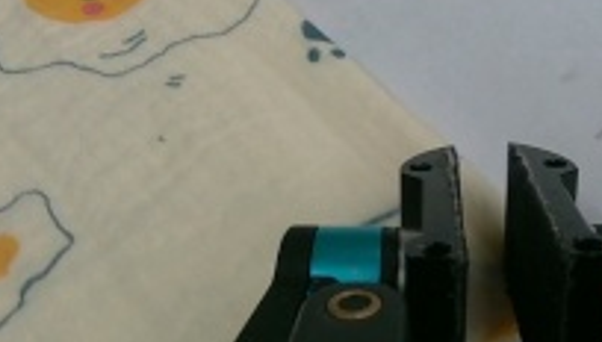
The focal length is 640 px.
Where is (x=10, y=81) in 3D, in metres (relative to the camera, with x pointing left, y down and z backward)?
(0.069, -0.022, -0.170)

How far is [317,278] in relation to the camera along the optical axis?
81 millimetres

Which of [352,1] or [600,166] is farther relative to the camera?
[352,1]

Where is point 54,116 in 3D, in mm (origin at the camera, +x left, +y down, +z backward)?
(55, -12, -159)

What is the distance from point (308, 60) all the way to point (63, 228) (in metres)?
0.062

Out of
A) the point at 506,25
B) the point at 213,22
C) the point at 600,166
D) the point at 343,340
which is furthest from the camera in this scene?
the point at 213,22

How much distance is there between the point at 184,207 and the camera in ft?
0.441

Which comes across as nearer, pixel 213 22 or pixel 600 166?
pixel 600 166

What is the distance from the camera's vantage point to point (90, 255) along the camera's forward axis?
0.135m

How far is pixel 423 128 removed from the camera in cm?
12.7

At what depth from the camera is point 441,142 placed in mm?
124

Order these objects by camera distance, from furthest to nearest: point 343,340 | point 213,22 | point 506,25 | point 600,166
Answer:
point 213,22 → point 506,25 → point 600,166 → point 343,340

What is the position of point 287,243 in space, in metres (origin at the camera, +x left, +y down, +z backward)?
(0.001, 0.009, -0.085)

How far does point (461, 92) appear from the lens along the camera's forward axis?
12.9 centimetres

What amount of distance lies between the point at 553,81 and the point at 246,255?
6.9 cm

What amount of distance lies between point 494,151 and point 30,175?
0.330 feet

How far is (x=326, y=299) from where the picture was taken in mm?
70

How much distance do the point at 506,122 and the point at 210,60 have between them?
69 mm

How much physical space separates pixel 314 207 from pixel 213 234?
2.5cm

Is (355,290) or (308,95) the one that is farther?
(308,95)

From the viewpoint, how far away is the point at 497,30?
0.134m

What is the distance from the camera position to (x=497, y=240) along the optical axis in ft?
0.313

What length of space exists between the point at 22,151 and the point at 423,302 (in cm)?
11.5
